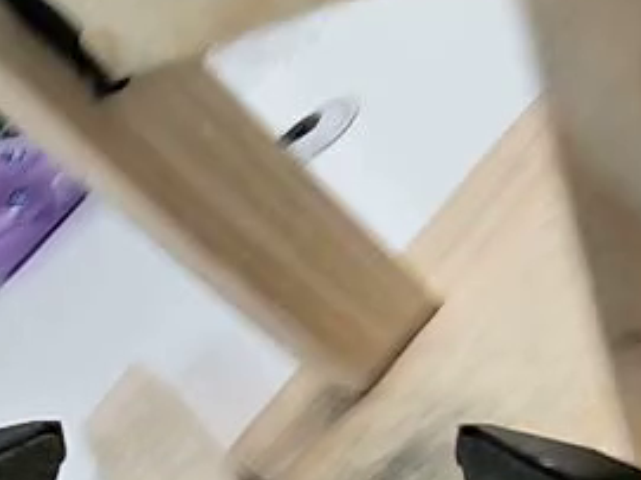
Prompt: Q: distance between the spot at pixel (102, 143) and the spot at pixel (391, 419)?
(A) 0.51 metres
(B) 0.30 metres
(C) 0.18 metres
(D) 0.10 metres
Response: D

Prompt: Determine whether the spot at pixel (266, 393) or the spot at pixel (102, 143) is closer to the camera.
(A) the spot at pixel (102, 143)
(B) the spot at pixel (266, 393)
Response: A

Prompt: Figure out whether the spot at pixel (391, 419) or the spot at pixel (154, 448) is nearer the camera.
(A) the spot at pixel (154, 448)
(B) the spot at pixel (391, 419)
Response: B

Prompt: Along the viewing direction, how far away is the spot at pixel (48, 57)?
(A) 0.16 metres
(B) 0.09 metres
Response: A

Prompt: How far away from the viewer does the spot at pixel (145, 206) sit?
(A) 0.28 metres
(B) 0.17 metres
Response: B

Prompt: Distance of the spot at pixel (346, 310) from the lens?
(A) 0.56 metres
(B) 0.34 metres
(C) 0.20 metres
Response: C

